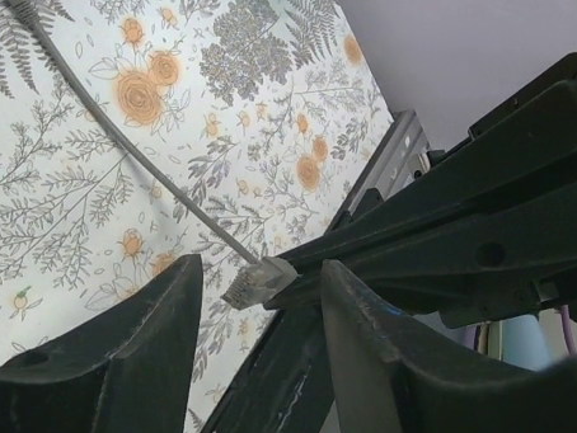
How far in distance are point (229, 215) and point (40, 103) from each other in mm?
186

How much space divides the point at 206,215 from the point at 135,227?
0.240 ft

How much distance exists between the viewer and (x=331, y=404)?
1.752ft

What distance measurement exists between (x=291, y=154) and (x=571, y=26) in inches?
15.09

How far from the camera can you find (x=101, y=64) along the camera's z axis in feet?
1.210

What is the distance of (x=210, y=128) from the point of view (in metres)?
0.450

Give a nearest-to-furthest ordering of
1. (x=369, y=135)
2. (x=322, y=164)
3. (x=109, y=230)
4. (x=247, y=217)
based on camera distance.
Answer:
(x=109, y=230), (x=247, y=217), (x=322, y=164), (x=369, y=135)

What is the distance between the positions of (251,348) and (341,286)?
0.358 metres

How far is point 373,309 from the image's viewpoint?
0.102 metres

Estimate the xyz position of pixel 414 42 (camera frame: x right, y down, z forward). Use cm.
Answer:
(17.7, -24.5, 70.3)

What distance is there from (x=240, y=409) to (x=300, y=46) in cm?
39.5

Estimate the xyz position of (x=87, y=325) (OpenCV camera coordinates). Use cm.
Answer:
(-3.7, 2.0, 9.1)

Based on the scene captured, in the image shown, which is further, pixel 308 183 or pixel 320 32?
pixel 320 32

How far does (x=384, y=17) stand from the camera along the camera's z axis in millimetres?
695

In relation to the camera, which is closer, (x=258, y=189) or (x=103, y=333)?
(x=103, y=333)

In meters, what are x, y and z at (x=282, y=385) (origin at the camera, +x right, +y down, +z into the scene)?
(-0.006, 0.162, 0.481)

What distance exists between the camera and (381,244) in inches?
6.91

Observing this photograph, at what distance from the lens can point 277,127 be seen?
524 millimetres

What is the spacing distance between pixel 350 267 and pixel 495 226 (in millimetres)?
48

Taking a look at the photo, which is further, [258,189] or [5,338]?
[258,189]

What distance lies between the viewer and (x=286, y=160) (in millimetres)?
529

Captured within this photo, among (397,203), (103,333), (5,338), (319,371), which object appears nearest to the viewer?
(103,333)

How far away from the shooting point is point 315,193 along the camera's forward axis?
0.561 meters
